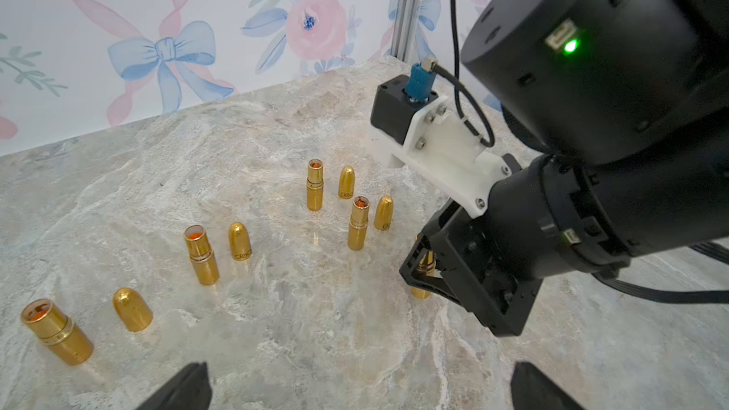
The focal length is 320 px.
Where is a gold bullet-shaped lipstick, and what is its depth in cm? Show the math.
Pixel: (54, 328)
Edges: (28, 305), (87, 358)
Span in pixels = √((87 - 28)² + (358 - 305)²) = 79 px
Actual span ≈ 5.8 cm
Depth = focal length · actual span / span in pixels = 320 · 5.8 / 79 = 23.5 cm
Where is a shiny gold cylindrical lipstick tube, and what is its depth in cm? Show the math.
Pixel: (359, 205)
Edges: (355, 249), (362, 196)
Span in pixels = √((362 - 355)² + (249 - 196)²) = 53 px
Actual span ≈ 5.8 cm
Depth = focal length · actual span / span in pixels = 320 · 5.8 / 53 = 35.0 cm
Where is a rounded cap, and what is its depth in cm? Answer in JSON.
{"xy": [239, 237], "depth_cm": 30.7}
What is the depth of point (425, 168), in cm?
19.7
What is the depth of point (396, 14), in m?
0.730
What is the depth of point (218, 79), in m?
0.541
